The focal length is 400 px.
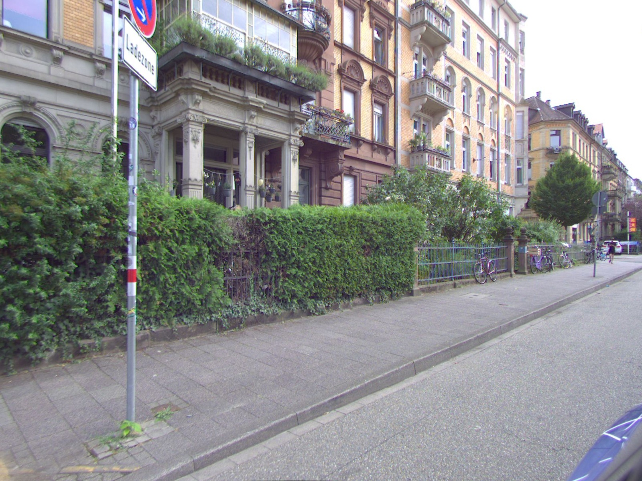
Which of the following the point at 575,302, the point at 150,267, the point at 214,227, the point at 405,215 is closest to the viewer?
the point at 150,267

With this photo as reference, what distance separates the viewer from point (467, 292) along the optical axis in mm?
10930

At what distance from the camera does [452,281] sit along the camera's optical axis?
11669 mm

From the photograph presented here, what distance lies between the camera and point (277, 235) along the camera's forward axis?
22.1ft

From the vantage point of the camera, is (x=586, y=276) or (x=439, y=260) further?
(x=586, y=276)

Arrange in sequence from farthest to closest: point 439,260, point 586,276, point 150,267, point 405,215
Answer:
point 586,276
point 439,260
point 405,215
point 150,267

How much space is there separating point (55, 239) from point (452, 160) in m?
25.1

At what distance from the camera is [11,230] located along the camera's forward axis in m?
3.90

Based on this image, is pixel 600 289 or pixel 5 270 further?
pixel 600 289

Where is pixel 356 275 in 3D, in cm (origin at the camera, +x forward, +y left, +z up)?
(834, -73, -70)

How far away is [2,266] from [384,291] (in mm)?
7063

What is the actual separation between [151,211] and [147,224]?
0.68 ft

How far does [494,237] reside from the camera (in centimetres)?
1848

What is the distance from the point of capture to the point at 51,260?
14.6ft

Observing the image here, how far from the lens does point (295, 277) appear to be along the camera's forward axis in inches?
280

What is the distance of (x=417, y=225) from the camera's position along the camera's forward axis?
32.0 ft

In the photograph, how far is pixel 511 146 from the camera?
3341cm

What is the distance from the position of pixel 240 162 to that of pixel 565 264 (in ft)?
59.2

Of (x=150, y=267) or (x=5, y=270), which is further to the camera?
(x=150, y=267)

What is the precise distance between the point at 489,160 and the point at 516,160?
5.70 metres

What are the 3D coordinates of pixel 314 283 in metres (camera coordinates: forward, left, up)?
(7.48, 0.13, -0.78)

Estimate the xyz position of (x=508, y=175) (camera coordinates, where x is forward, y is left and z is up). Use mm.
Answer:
(33456, -15209, 5118)

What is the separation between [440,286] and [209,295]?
24.0ft
